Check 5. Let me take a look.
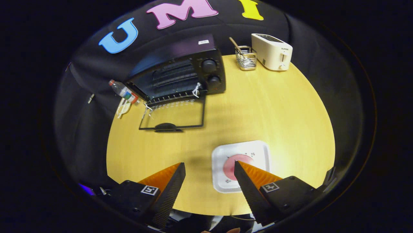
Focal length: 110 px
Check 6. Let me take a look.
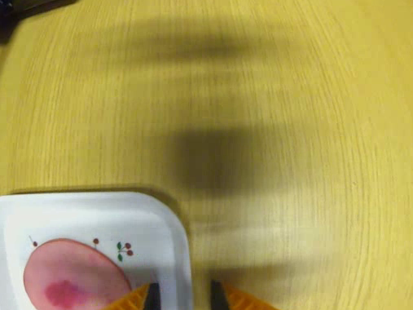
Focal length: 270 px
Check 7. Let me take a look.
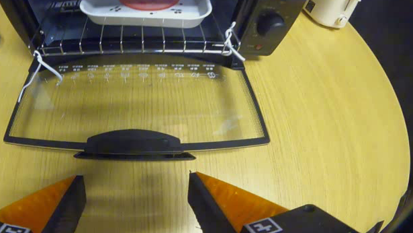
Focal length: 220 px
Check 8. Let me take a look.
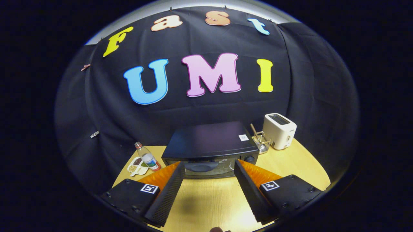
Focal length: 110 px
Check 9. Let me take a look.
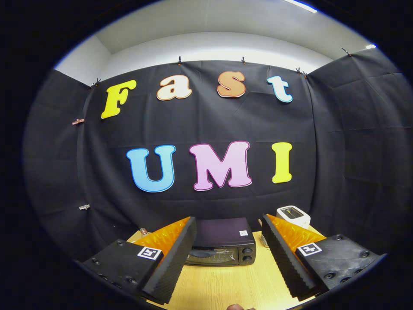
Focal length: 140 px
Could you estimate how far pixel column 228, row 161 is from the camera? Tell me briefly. Estimated at 884 millimetres.
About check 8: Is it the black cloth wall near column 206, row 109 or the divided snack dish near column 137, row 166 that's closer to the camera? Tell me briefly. Closer: the divided snack dish
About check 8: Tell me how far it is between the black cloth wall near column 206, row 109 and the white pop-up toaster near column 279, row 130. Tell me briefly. That's roughly 485 millimetres.
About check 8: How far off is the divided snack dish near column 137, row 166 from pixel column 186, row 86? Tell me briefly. Estimated: 640 millimetres.
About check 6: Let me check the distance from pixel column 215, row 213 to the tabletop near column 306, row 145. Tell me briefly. Close to 75 millimetres.
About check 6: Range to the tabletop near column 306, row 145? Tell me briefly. Close to 159 millimetres.
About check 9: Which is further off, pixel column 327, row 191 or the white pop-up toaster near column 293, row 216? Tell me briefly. The more distant is pixel column 327, row 191.
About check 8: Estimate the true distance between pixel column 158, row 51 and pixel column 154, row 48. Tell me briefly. My estimate is 55 millimetres.
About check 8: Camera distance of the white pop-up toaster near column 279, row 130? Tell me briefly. 429 millimetres.
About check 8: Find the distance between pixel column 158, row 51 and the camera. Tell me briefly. 510 millimetres, roughly.
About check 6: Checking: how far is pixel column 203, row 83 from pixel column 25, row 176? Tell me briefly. roughly 152 millimetres
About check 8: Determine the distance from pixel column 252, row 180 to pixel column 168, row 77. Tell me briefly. My estimate is 716 millimetres.
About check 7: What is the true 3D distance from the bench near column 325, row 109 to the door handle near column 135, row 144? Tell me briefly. I get 287 millimetres.
